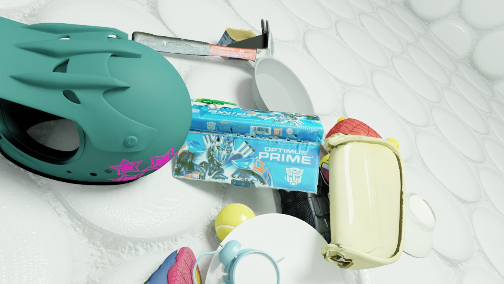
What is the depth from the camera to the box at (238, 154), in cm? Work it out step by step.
Edge pixels: (175, 157), (318, 172)
True size parallel to the image plane ≈ 24.7 cm
Apparent size = sqrt((318 - 175)^2 + (172 - 157)^2) = 144 px
Focal length ≈ 360 px
Distance = focal length * true size / apparent size = 360 * 24.7 / 144 = 61.8 cm
